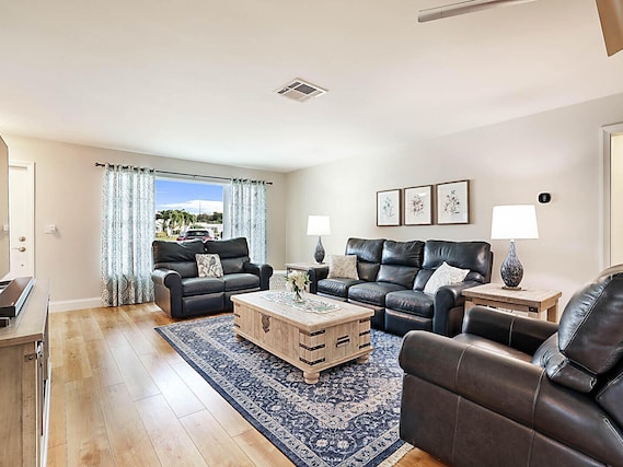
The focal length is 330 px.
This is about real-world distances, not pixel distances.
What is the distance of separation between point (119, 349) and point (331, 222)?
11.9ft

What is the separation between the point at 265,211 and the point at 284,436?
4881mm

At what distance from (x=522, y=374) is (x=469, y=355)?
0.20m

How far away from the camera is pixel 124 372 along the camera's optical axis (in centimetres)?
266

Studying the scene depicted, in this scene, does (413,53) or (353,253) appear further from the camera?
(353,253)

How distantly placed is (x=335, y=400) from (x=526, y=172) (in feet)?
9.89

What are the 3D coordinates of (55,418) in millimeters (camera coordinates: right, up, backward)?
(-1555, -1125, -2026)

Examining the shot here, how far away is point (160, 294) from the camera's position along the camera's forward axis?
4411 mm

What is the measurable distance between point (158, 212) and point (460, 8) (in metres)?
5.15

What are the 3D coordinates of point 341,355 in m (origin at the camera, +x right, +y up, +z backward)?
(0.24, -0.98, -2.62)

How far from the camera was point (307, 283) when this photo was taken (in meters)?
3.24

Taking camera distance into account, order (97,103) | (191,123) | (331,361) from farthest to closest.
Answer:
(191,123) → (97,103) → (331,361)

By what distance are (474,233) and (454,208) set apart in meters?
0.38

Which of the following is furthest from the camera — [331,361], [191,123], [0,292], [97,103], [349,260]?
[349,260]

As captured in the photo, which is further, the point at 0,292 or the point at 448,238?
the point at 448,238

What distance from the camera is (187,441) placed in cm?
179

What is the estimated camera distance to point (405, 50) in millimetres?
2199

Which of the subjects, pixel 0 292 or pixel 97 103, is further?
pixel 97 103

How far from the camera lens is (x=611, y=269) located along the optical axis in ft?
4.12

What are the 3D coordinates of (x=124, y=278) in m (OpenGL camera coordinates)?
(-2.77, -0.67, -4.93)

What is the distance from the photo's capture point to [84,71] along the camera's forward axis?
8.25 ft

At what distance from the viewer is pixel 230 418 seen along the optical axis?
2010 mm

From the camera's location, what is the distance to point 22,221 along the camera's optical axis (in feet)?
14.3
